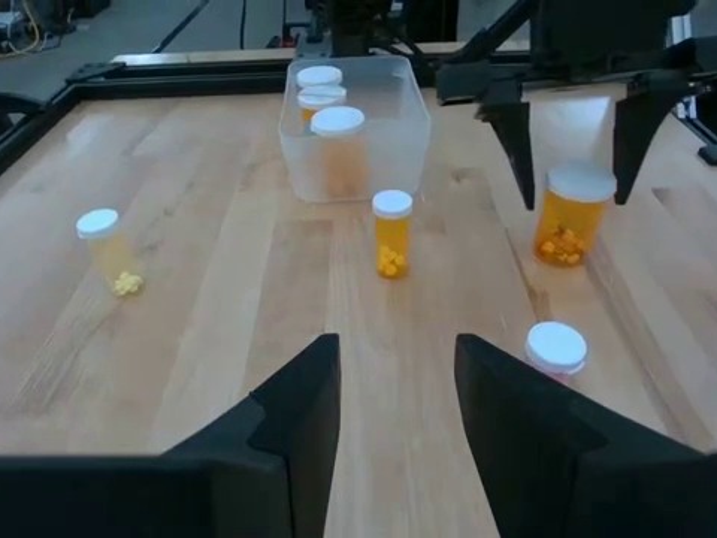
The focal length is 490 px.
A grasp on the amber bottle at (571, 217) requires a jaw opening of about 0.039 metres.
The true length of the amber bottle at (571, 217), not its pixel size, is 0.073 metres.
